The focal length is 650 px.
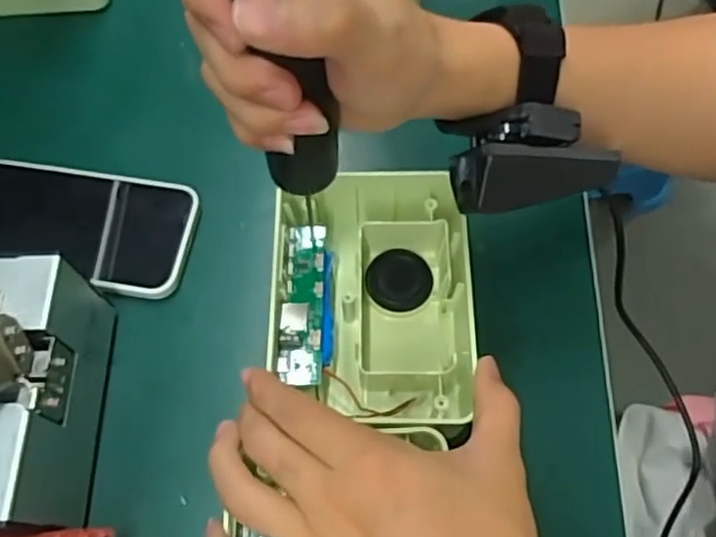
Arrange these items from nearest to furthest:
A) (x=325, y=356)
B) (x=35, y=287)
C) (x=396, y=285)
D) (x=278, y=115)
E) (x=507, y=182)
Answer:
(x=278, y=115)
(x=507, y=182)
(x=35, y=287)
(x=325, y=356)
(x=396, y=285)

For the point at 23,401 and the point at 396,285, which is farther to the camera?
the point at 396,285

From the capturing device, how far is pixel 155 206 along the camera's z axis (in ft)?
1.324

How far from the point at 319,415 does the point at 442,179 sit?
15.9 cm

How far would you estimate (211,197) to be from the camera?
41.0cm

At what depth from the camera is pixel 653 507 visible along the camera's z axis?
0.443 metres

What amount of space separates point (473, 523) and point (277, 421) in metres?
0.092

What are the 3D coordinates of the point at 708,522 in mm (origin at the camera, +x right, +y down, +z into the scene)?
(215, 156, 408)

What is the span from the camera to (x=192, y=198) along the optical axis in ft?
1.330

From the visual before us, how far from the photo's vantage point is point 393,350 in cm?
37.4

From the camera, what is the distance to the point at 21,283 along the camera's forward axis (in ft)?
1.001

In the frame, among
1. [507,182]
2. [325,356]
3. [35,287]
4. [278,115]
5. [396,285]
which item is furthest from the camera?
[396,285]

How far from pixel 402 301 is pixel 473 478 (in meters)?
0.130

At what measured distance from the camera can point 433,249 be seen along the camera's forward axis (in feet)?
1.300

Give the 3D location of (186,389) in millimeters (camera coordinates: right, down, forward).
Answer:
(-97, 69, 367)

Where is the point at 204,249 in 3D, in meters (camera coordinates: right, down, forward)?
(-0.095, -0.012, 0.399)

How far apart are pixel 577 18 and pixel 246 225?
51.8 cm

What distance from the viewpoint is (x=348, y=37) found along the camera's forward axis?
0.641ft

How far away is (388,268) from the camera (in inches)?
15.29

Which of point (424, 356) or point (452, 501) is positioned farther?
point (424, 356)

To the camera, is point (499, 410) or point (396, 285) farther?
point (396, 285)

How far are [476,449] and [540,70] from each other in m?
0.165
